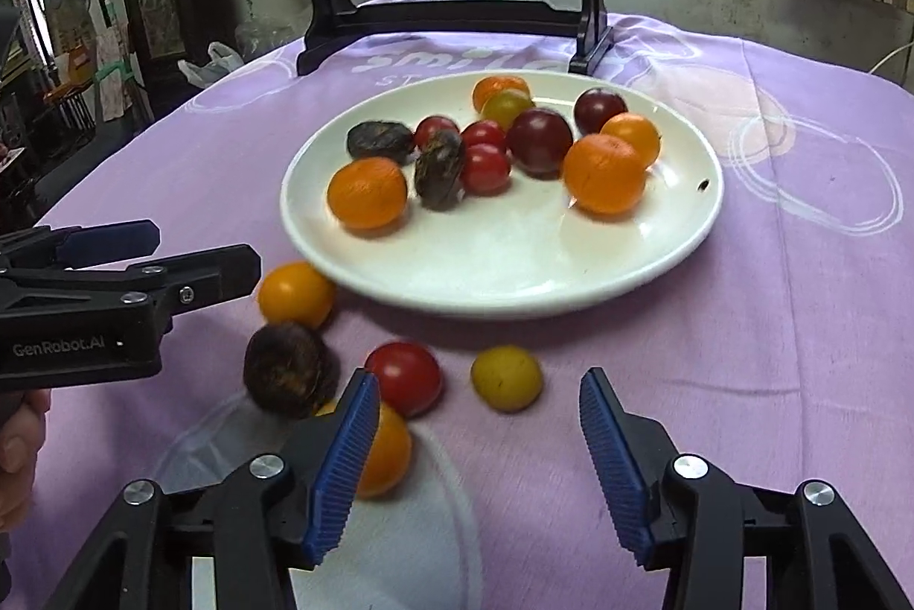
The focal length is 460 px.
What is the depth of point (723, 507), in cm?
6.2
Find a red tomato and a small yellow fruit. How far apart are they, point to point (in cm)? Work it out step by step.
Red tomato: pixel (406, 377), depth ≈ 16.6 cm
Small yellow fruit: pixel (506, 377), depth ≈ 16.7 cm
Offset in the image plane ≈ 3.7 cm
Depth offset = 16.7 − 16.6 = 0.1 cm
Distance = √(offset in the image plane² + depth offset²) = √(3.7² + 0.1²) = 3.7 cm
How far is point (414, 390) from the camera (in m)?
0.165
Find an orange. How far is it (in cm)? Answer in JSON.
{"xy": [296, 293], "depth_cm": 19.5}
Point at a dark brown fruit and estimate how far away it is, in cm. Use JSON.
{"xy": [289, 370], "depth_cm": 17.2}
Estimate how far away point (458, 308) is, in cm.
16.8
